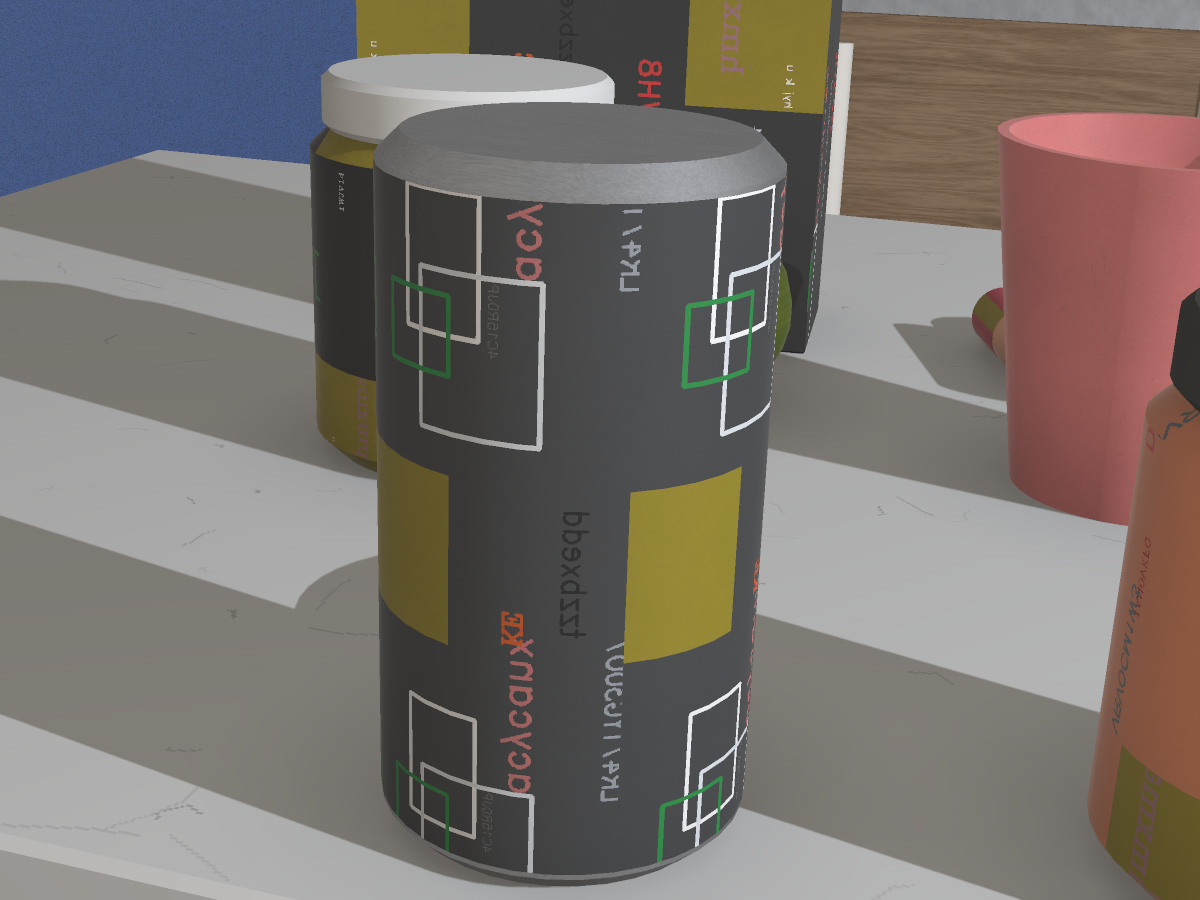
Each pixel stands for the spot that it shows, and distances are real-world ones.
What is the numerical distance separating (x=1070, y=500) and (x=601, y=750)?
22.0cm

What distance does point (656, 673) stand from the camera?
0.27 metres

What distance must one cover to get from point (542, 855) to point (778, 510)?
185 mm

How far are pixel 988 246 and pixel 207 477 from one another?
0.41m

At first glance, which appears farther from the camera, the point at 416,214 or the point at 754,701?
the point at 754,701

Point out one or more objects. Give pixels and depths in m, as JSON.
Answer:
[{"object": "can", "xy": [571, 478], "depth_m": 0.256}]

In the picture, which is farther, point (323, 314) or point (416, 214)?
point (323, 314)

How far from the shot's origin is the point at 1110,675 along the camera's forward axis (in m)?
0.29

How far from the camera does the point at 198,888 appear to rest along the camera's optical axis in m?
0.28

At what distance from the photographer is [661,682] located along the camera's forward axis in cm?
27.2

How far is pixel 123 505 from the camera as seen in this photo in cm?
43.7

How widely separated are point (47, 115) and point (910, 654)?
3.48 metres

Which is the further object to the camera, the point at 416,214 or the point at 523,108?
the point at 523,108

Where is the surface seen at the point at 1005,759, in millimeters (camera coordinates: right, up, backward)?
(79, -60, -330)

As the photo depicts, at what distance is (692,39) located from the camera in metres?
0.56

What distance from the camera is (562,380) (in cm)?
25.1

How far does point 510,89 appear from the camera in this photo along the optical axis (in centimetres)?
42.7

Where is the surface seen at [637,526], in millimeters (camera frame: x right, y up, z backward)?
(6, -12, -261)
